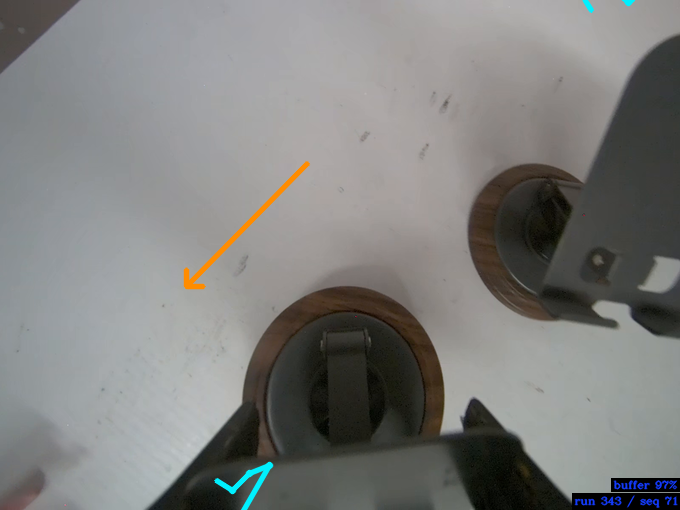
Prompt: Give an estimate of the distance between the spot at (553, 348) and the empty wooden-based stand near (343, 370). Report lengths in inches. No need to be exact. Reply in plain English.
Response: I get 5 inches.

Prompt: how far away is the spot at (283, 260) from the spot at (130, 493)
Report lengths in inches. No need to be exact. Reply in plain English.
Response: Close to 5 inches.

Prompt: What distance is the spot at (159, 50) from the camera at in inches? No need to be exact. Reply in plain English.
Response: Close to 8 inches.

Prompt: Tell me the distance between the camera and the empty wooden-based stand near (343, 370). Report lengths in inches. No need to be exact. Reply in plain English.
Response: About 4 inches.

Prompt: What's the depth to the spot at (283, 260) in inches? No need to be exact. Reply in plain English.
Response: Approximately 7 inches.

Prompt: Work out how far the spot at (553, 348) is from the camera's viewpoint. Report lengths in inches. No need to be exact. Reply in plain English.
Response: The depth is 7 inches.

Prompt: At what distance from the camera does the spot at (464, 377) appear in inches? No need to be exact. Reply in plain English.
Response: I'd say 6 inches.

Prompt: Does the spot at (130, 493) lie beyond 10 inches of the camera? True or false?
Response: False

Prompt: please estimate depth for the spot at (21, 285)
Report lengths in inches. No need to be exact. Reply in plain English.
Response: Maybe 7 inches.

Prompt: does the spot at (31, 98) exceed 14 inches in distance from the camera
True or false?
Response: False

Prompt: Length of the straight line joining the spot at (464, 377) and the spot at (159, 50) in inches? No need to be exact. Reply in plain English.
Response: They're about 11 inches apart.

